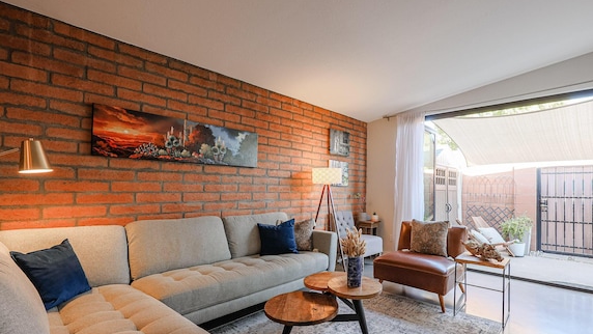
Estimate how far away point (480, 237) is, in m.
4.578
